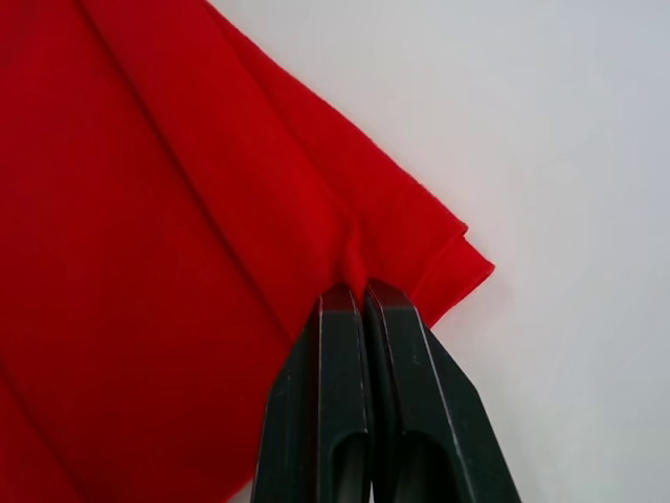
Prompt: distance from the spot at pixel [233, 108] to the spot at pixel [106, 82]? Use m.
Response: 0.05 metres.

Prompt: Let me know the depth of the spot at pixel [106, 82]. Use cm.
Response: 14 centimetres.

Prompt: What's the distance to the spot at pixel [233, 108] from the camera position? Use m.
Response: 0.12 metres.

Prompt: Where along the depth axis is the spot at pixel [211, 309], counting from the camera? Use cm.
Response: 10 centimetres.

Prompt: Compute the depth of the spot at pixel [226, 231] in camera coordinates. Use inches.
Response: 4 inches.

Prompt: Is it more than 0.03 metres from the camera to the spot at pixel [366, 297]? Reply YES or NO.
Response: YES.

